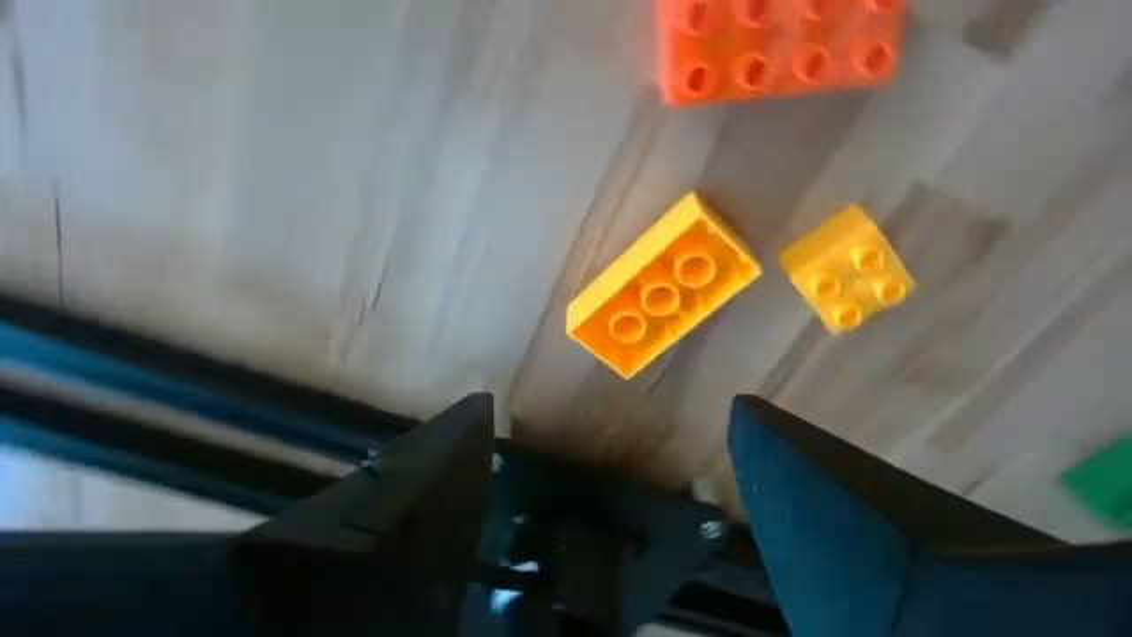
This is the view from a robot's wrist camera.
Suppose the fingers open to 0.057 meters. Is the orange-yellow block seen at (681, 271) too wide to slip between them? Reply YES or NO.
NO.

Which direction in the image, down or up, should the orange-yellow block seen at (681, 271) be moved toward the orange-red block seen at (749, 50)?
Up.

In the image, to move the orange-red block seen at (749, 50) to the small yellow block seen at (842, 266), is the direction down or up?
Down.

